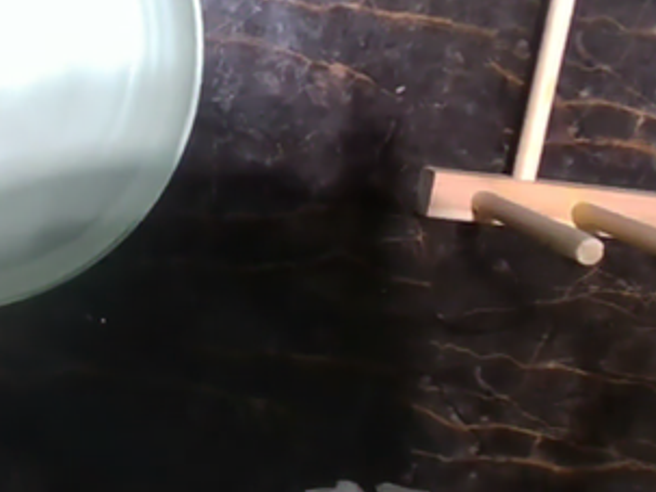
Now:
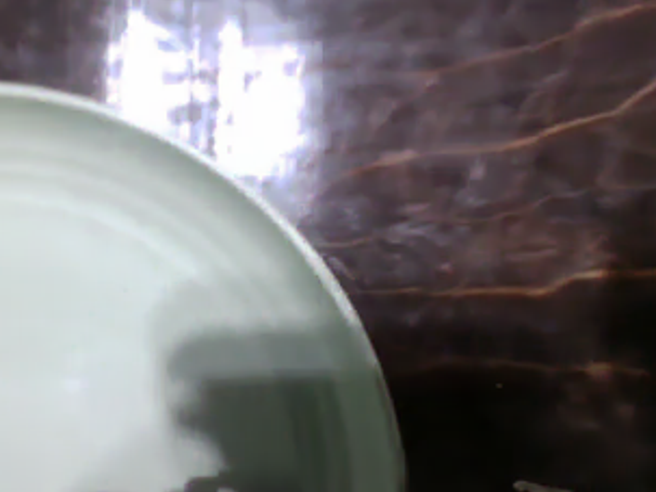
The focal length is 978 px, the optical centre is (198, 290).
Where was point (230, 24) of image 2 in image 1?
out of view
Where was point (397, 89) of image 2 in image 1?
out of view
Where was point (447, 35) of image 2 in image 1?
out of view
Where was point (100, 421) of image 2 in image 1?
[41, 31]
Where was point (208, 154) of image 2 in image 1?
out of view
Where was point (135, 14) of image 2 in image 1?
out of view
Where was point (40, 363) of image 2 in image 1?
out of view
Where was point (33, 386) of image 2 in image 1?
out of view
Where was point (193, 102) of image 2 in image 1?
out of view
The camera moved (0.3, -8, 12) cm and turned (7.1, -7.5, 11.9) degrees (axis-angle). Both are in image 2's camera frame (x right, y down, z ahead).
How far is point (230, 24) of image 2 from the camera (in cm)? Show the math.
Match in image 1: out of view, so can't triangulate
Depth ≈ 26.4 cm
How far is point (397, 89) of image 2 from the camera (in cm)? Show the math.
Match in image 1: out of view, so can't triangulate
Depth ≈ 26.6 cm
